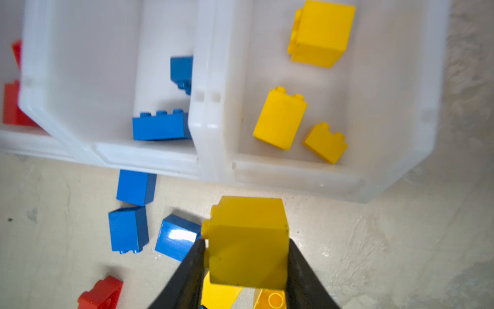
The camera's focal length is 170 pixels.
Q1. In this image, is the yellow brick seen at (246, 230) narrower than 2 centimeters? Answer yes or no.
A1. no

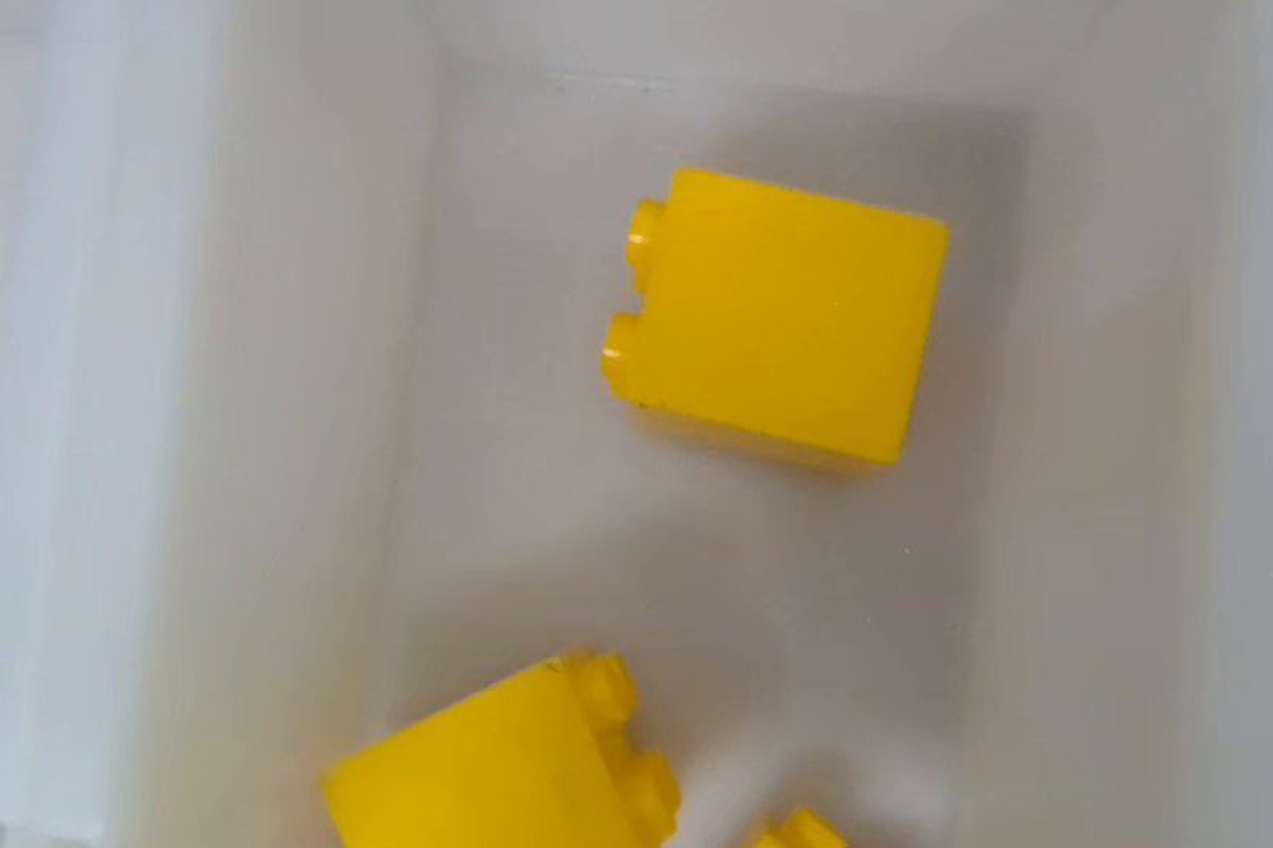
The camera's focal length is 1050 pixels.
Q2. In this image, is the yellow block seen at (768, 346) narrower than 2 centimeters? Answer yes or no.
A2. no

